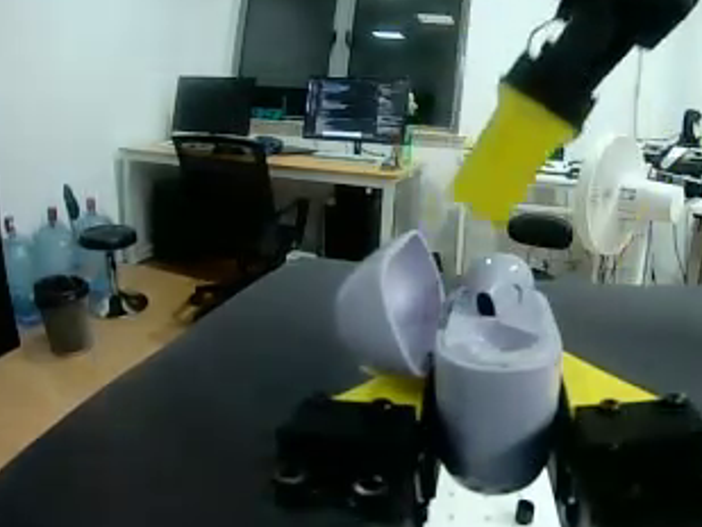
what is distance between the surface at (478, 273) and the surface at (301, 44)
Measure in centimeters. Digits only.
335.2
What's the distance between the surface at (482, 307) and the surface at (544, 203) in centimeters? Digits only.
236.0
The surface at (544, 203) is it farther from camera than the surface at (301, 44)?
no
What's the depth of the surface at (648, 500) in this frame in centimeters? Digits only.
6.1
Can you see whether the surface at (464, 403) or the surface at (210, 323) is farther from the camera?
surface at (210, 323)
